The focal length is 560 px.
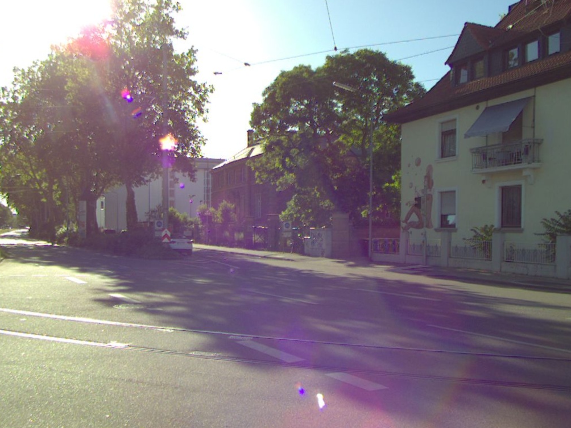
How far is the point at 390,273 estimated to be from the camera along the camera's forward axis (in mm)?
21393

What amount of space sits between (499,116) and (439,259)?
245 inches

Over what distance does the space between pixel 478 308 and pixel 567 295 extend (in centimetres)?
427

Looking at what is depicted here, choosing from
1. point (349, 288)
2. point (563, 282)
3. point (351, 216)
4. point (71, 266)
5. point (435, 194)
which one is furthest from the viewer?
point (351, 216)

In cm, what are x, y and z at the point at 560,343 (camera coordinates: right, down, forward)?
(355, 164, 783)

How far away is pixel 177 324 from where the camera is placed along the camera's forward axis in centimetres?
828

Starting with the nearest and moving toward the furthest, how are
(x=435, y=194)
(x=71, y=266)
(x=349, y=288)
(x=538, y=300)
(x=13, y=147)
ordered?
(x=538, y=300)
(x=349, y=288)
(x=71, y=266)
(x=435, y=194)
(x=13, y=147)

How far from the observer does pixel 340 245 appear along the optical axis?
3324 cm

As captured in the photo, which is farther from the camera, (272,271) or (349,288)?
(272,271)

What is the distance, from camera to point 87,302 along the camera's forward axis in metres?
10.5

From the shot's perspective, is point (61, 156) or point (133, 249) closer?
point (133, 249)

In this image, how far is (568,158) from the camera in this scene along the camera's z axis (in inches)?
899

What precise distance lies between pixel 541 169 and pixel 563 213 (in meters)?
1.95

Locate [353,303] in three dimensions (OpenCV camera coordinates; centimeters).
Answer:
(134, 176, 1162)

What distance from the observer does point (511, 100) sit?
25.0m

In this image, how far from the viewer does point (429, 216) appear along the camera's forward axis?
2642cm

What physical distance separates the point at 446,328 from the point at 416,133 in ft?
75.7

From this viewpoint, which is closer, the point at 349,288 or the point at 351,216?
the point at 349,288

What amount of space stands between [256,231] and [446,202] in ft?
75.5

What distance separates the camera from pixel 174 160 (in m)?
37.5

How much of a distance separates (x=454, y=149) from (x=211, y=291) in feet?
64.9

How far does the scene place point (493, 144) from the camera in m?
25.5

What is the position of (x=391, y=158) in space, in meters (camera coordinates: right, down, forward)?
(6.34, -3.21, 35.74)
